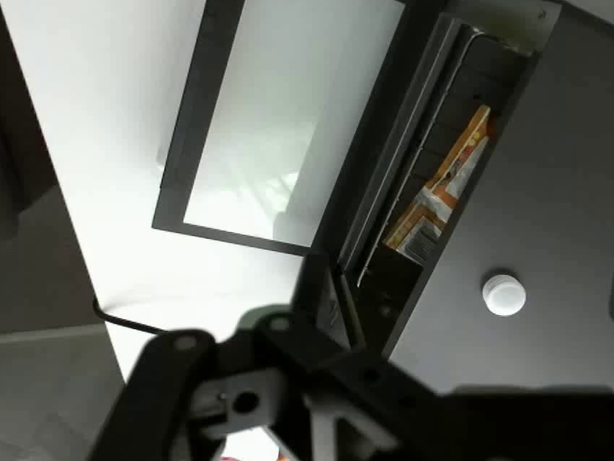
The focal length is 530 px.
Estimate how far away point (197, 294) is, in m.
0.526
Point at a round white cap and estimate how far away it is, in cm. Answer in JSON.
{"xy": [502, 290], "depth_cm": 34.1}
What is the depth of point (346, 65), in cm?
44.3
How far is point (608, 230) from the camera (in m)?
0.338
